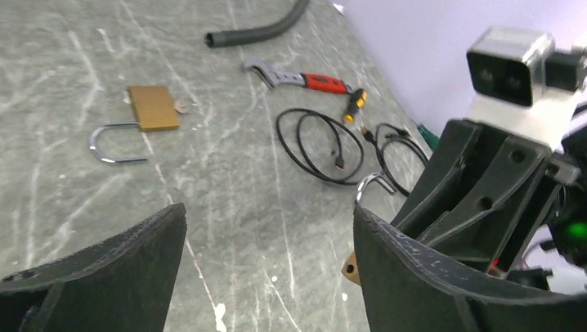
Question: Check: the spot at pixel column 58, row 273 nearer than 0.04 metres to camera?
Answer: no

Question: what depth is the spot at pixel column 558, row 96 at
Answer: 0.215 metres

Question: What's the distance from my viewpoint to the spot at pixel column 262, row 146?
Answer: 0.532 metres

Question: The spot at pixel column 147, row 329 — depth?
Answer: 0.107 metres

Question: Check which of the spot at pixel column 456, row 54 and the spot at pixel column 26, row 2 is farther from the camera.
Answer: the spot at pixel column 456, row 54

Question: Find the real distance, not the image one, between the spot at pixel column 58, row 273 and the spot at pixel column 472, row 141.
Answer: 0.232 metres

